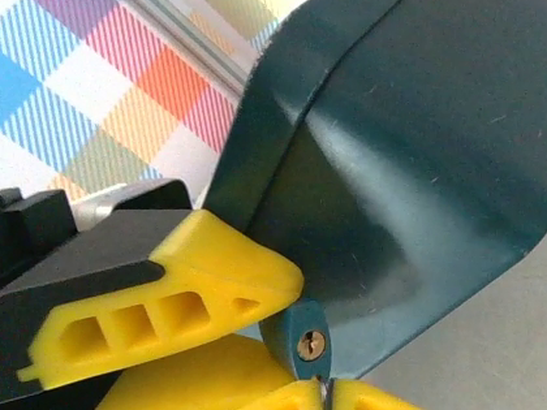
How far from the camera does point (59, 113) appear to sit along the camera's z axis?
0.727m

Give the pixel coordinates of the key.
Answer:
[326,389]

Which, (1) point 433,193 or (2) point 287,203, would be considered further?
(2) point 287,203

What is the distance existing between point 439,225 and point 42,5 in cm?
76.6

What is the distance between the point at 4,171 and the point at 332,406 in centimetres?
70.4

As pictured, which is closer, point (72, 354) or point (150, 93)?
point (72, 354)

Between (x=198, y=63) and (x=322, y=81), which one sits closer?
(x=322, y=81)

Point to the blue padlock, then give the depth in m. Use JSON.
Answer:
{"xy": [310, 345], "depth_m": 0.130}

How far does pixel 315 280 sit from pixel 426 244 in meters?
0.037

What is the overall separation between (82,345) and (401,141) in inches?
3.43

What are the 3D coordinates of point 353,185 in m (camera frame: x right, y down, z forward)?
(0.019, -0.005, 0.120)

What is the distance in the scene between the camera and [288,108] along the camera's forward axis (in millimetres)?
117

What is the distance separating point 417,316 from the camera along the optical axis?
0.131 metres

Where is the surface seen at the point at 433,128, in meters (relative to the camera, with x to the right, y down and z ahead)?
(0.035, -0.017, 0.110)

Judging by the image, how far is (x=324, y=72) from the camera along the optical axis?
0.373ft

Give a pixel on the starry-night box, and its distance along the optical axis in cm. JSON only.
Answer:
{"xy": [430, 137], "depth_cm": 10.9}

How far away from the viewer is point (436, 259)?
119 mm

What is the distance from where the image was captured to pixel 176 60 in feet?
2.713

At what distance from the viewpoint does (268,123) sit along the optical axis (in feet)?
0.401

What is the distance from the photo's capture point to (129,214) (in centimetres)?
16.1
